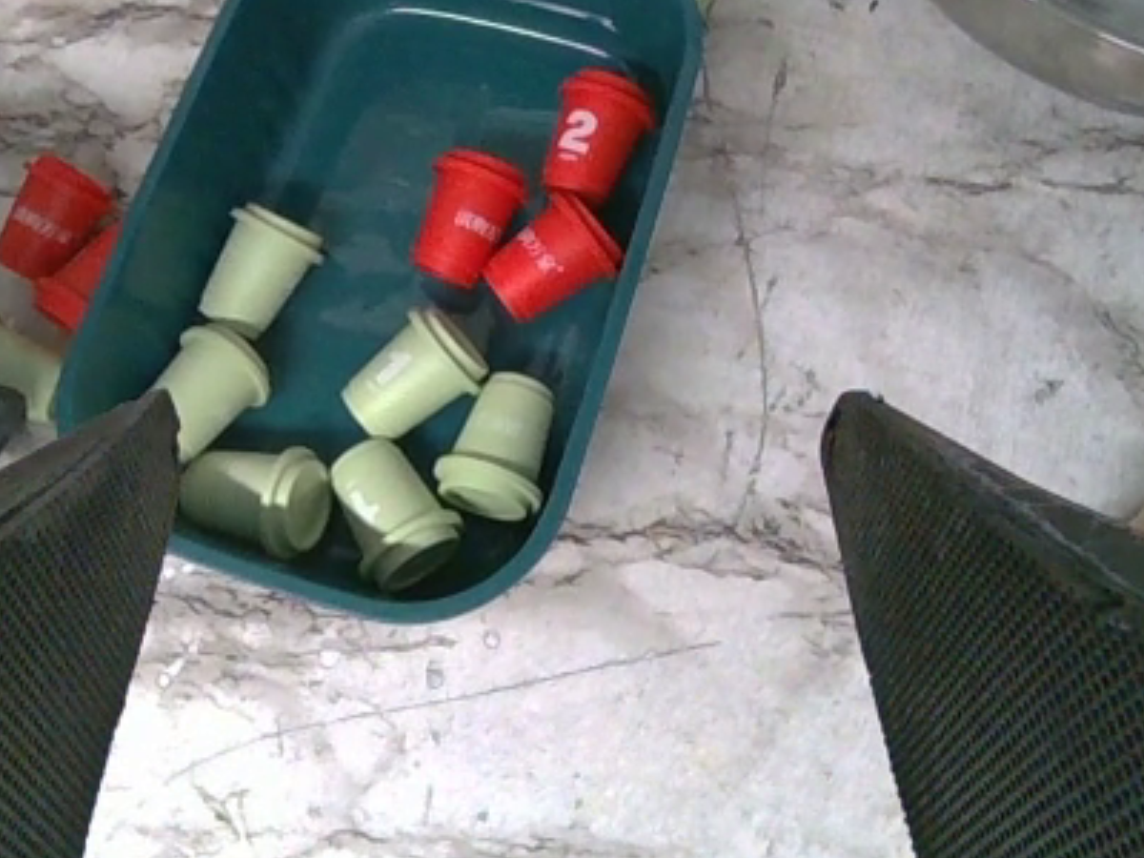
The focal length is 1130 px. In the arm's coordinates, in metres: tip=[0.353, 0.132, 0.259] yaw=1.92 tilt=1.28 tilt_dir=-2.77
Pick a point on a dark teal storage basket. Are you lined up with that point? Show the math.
Dark teal storage basket: at (401, 24)
Going straight down, the gripper lands at: (562, 635)
Error right in the image: about -0.061 m
Error up in the image: about 0.234 m
Image right, in the arm's axes = (cos(yaw), sin(yaw)) = (cos(1.92), sin(1.92)) = (-0.342, 0.940)
Image up, in the arm's axes = (-sin(yaw), cos(yaw)) = (-0.940, -0.342)
Move = error right * image right + error up * image up = -0.061 * (-0.342, 0.940) + 0.234 * (-0.940, -0.342) = (-0.199, -0.137) m
Goal = tip + move = (0.353, 0.132) + (-0.199, -0.137) = (0.154, -0.005) m
Length of the move = sqrt((-0.199)^2 + (-0.137)^2) = 0.242 m
Lined up (within 0.02 m)? 0.242 >= 0.02, so no
